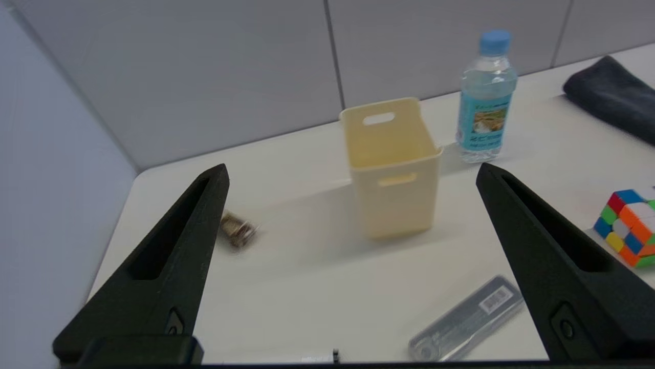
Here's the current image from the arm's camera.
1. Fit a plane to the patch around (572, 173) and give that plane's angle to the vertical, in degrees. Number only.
90
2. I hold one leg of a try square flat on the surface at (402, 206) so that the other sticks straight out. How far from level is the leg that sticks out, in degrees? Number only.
2
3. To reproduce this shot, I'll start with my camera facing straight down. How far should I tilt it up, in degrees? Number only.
47
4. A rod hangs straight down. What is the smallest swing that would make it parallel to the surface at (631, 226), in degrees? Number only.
1
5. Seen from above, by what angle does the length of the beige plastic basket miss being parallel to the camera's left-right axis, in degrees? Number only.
86
